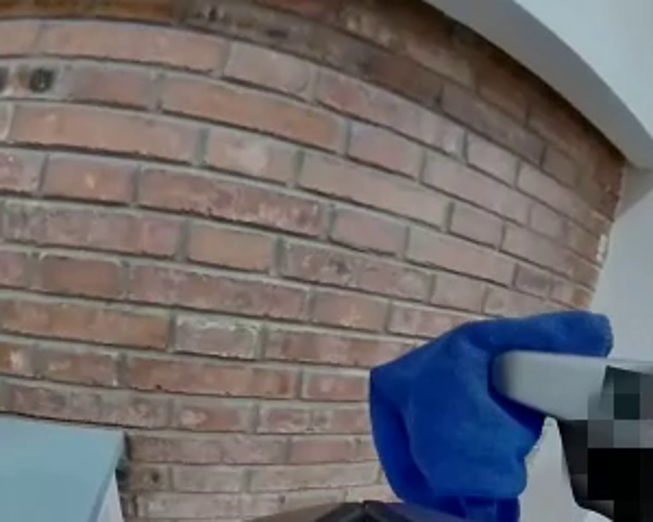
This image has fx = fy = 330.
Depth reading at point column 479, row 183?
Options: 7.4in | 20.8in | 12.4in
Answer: 20.8in
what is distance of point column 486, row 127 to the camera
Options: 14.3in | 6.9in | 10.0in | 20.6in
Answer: 20.6in
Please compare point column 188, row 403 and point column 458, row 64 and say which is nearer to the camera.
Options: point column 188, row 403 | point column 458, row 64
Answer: point column 188, row 403
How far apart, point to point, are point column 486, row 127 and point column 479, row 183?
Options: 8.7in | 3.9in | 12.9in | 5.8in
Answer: 3.9in
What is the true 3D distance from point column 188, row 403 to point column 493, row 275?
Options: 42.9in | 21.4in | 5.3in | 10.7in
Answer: 21.4in
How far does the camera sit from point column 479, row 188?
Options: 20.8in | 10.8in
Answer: 20.8in
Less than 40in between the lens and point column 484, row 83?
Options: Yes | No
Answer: Yes
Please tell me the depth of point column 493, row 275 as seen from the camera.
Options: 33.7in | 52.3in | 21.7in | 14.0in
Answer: 21.7in
